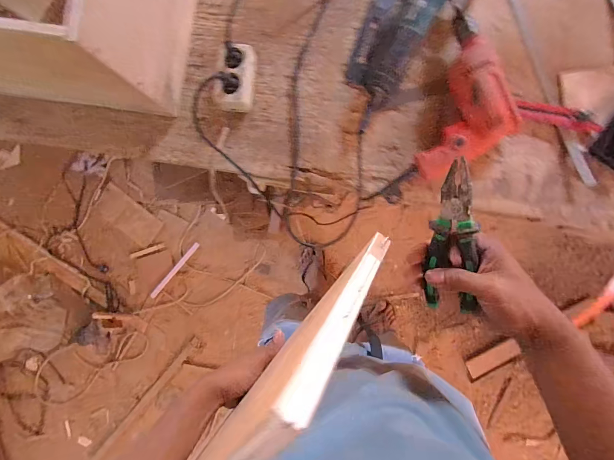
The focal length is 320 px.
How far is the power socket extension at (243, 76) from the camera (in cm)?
57.1
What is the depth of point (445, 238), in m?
0.327
